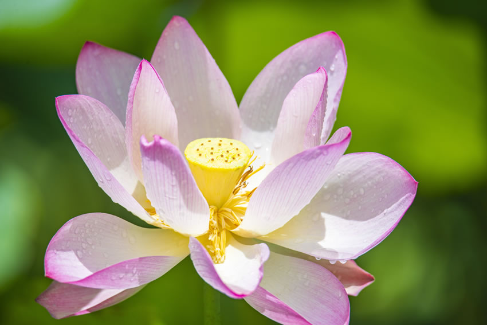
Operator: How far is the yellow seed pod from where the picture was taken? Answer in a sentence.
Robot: The distance from the camera to the yellow seed pod is 35 centimetres.
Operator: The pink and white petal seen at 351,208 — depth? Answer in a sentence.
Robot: The z-distance from the camera to the pink and white petal seen at 351,208 is 34 centimetres.
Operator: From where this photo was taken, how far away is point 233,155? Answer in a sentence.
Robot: In this image, the depth of point 233,155 is roughly 36 centimetres.
